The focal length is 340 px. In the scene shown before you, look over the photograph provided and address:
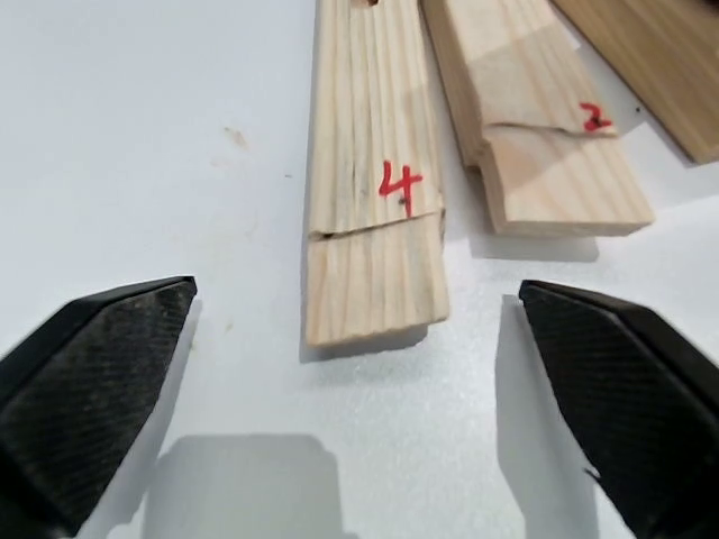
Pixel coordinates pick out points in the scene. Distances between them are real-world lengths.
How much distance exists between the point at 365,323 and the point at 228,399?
4.5 centimetres

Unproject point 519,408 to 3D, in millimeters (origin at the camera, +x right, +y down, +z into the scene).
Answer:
(45, 36, 95)

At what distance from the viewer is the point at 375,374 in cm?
9.9

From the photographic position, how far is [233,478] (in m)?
0.089

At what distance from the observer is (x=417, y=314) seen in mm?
89

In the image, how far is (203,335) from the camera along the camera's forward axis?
105 millimetres

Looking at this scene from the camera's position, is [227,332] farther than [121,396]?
Yes

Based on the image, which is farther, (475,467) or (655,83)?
(655,83)

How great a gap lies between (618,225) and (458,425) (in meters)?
0.075

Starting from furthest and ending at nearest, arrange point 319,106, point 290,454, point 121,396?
1. point 319,106
2. point 290,454
3. point 121,396

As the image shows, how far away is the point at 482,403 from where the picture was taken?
96 mm

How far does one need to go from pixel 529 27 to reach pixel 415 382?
0.146 m

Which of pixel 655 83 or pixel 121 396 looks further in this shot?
pixel 655 83

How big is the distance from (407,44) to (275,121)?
61mm

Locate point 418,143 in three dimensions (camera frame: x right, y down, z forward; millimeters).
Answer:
(21, -45, 114)

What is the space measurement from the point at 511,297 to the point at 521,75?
0.082m

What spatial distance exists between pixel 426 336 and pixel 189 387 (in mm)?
71

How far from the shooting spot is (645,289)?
0.113 m

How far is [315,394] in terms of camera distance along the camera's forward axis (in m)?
0.097

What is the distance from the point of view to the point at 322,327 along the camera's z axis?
0.300 feet

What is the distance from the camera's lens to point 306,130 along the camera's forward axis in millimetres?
137

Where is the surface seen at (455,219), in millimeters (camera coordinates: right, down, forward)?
(36, -21, 123)

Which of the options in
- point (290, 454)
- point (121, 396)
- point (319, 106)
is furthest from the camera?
point (319, 106)
